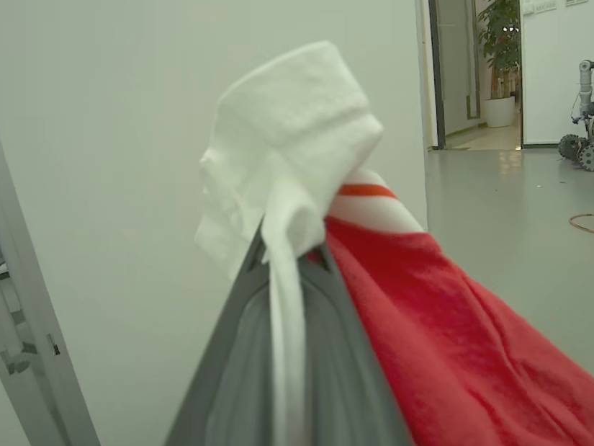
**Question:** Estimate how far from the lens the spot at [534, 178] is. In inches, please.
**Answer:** Approx. 116 inches

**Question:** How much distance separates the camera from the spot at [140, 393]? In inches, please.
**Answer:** Approx. 22 inches

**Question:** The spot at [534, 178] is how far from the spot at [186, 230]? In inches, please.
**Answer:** Approx. 126 inches

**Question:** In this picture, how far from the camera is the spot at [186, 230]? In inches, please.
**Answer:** Approx. 22 inches

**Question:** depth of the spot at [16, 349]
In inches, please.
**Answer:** Approx. 17 inches

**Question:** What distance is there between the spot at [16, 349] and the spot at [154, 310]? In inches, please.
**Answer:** Approx. 7 inches

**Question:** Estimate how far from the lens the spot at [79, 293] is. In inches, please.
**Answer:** Approx. 19 inches

